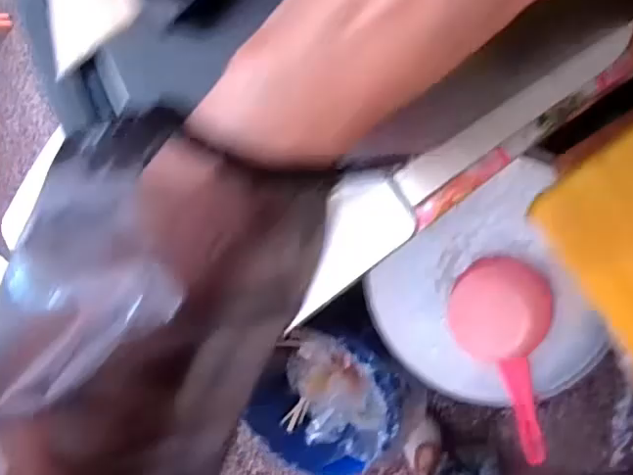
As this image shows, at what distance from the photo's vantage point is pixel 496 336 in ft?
2.671

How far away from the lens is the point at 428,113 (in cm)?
63.5

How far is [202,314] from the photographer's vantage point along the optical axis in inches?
8.60

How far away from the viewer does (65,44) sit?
11.25 inches

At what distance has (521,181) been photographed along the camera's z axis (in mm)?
815

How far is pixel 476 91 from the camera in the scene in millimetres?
622

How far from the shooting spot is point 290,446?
111.8cm

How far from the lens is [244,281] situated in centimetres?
22.4
